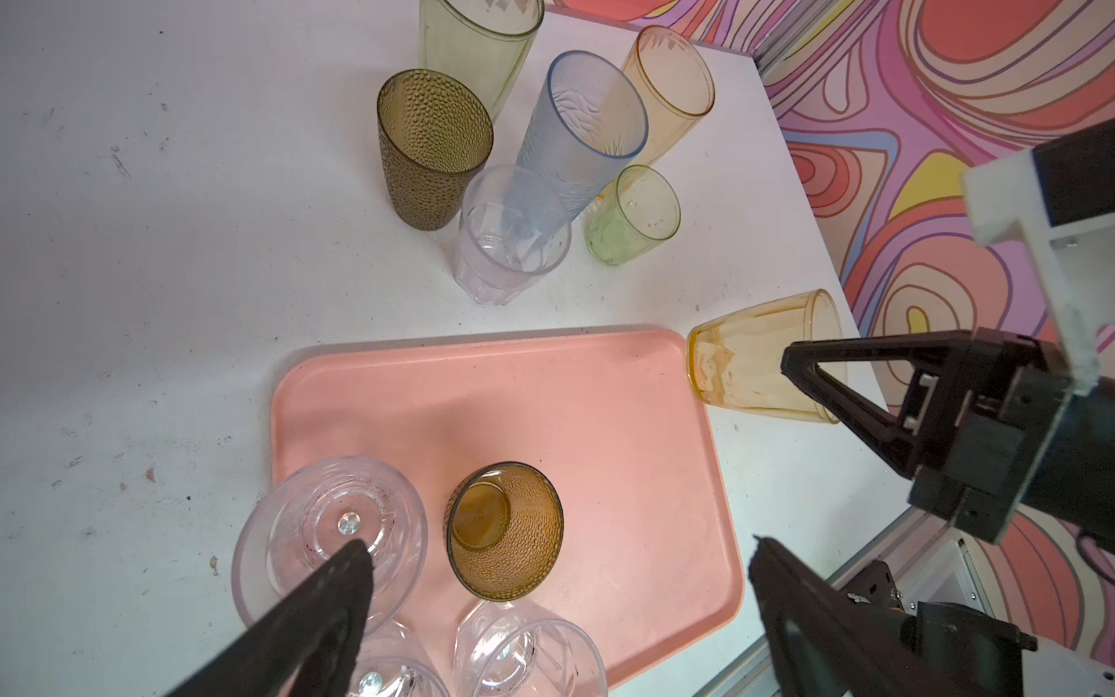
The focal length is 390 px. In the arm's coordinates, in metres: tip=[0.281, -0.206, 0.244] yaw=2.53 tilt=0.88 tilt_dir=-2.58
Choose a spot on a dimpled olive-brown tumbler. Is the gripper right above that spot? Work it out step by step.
Dimpled olive-brown tumbler: pixel (505, 521)
Where the gripper would land: (444, 519)
Gap right in the picture ≈ 0.062 m
Gap up in the picture ≈ -0.008 m
Picture right, in the arm's axes = (cos(yaw), sin(yaw)) = (cos(2.53), sin(2.53)) = (-0.819, 0.574)
Picture up, in the arm's axes = (-sin(yaw), cos(yaw)) = (-0.574, -0.819)
Move = gap right × picture right + gap up × picture up = 0.062 × (-0.819, 0.574) + (-0.008) × (-0.574, -0.819) = (-0.046, 0.042) m
New position = tip + move = (0.281, -0.206) + (-0.046, 0.042) = (0.235, -0.164) m
Length of the move = √((-0.046)² + 0.042²) = 0.062 m
Lined up (within 0.02 m)? 0.062 ≥ 0.02, so no
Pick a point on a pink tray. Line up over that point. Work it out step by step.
Pink tray: pixel (582, 405)
Where the gripper would land: (444, 519)
Gap right in the picture ≈ 0.133 m
Gap up in the picture ≈ 0.084 m
Picture right, in the arm's axes = (cos(yaw), sin(yaw)) = (cos(2.53), sin(2.53)) = (-0.819, 0.574)
Picture up, in the arm's axes = (-sin(yaw), cos(yaw)) = (-0.574, -0.819)
Move = gap right × picture right + gap up × picture up = 0.133 × (-0.819, 0.574) + 0.084 × (-0.574, -0.819) = (-0.157, 0.008) m
New position = tip + move = (0.281, -0.206) + (-0.157, 0.008) = (0.124, -0.198) m
Length of the move = √((-0.157)² + 0.008²) = 0.157 m
Lined up before moving (within 0.02 m)? 0.157 ≥ 0.02, so no
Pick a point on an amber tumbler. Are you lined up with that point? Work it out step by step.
Amber tumbler: pixel (435, 124)
Where the gripper would land: (444, 519)
Gap right in the picture ≈ -0.028 m
Gap up in the picture ≈ 0.271 m
Picture right, in the arm's axes = (cos(yaw), sin(yaw)) = (cos(2.53), sin(2.53)) = (-0.819, 0.574)
Picture up, in the arm's axes = (-sin(yaw), cos(yaw)) = (-0.574, -0.819)
Move = gap right × picture right + gap up × picture up = -0.028 × (-0.819, 0.574) + 0.271 × (-0.574, -0.819) = (-0.133, -0.238) m
New position = tip + move = (0.281, -0.206) + (-0.133, -0.238) = (0.148, -0.444) m
Length of the move = √((-0.133)² + (-0.238)²) = 0.273 m
Lined up (within 0.02 m)? 0.273 ≥ 0.02, so no
